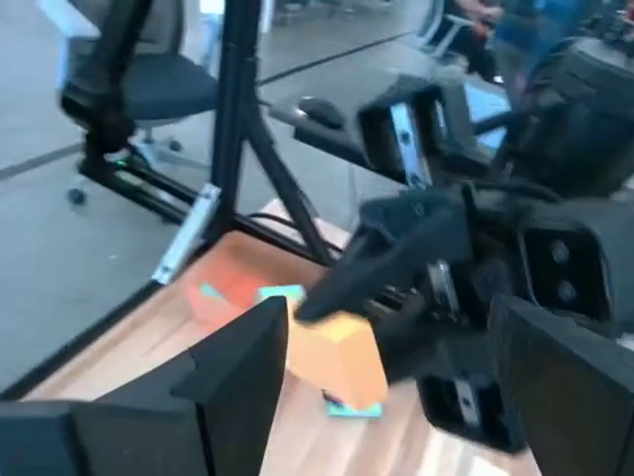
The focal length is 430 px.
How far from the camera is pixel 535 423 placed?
0.081 metres

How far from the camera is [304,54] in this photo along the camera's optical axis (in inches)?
170.94

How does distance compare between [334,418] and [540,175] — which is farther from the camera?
[334,418]

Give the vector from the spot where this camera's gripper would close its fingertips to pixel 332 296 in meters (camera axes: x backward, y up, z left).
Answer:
(-0.060, -0.004, 0.012)

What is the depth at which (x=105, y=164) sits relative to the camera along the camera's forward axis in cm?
73.9

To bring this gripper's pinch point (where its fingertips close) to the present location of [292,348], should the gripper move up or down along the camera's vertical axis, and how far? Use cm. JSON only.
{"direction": "down", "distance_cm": 2.4}

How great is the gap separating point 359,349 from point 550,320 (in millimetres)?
80

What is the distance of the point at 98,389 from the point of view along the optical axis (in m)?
0.477

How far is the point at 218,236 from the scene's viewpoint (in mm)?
661

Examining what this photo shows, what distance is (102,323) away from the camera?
1.780 ft

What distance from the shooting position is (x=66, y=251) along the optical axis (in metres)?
1.868

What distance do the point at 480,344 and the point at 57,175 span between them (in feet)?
8.230

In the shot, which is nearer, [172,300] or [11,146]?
[172,300]

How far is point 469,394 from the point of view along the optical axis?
8.47 inches

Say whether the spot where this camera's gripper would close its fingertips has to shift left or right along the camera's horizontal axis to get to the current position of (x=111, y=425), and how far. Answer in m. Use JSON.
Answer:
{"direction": "left", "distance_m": 0.038}

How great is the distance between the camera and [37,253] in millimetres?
1829

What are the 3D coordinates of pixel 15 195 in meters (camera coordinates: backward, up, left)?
(-2.071, 0.198, 1.393)

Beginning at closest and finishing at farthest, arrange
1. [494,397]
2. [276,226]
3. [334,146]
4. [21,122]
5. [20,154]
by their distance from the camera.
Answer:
[494,397], [276,226], [334,146], [20,154], [21,122]

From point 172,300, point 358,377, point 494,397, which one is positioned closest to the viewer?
point 358,377

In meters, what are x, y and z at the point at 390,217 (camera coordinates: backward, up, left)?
(-0.200, 0.010, -0.035)

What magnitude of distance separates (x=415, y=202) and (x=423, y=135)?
0.038 metres

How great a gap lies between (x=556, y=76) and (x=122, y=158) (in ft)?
2.315

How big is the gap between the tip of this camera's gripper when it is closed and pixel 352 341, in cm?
4.8

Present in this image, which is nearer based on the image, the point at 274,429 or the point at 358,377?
the point at 358,377

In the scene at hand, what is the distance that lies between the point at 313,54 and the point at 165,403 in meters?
4.747

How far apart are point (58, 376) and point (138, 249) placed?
1.584 meters

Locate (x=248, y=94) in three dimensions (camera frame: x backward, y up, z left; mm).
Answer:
(-533, 175, 82)
